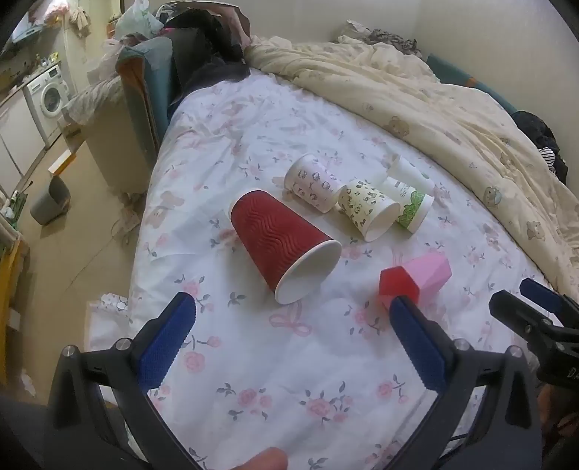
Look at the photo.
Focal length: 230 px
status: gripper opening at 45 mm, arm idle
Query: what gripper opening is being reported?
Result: The reported gripper opening is 45 mm.
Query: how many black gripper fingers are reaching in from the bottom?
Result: There are two gripper fingers.
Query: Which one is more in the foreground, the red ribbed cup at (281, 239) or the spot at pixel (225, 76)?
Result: red ribbed cup at (281, 239)
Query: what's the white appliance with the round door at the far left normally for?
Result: Washing clothes
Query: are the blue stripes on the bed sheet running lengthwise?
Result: The sheet has no blue stripes; it's white with a pink floral print.
